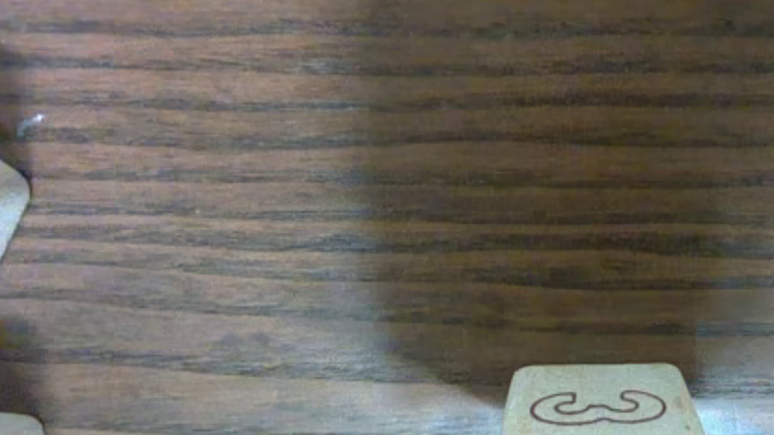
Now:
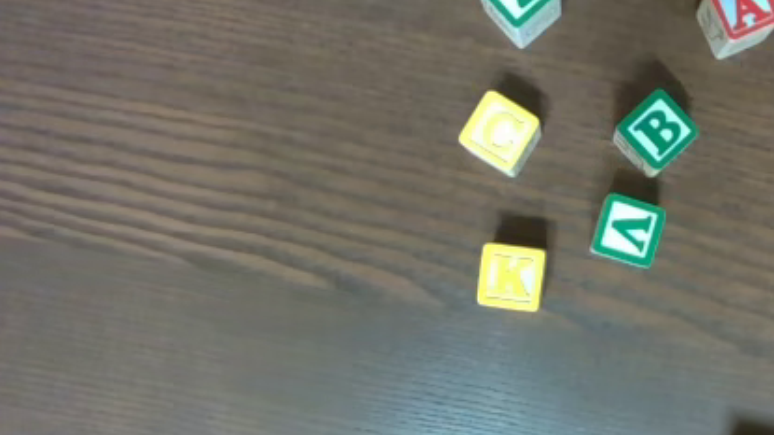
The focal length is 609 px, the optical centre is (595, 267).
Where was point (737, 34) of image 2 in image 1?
out of view
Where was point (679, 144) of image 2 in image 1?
out of view
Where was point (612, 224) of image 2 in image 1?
out of view
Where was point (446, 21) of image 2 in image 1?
out of view
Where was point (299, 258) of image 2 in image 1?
out of view
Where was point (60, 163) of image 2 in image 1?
out of view
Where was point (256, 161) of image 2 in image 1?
out of view
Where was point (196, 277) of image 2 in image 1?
out of view
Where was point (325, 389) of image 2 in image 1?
out of view
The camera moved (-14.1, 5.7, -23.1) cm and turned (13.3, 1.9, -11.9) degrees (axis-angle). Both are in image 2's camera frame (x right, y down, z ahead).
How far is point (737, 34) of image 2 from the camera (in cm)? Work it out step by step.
Match in image 1: out of view, so can't triangulate
Depth by eye ~ 29.7 cm
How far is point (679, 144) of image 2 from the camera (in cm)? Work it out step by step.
Match in image 1: out of view, so can't triangulate
Depth by eye ~ 29.7 cm
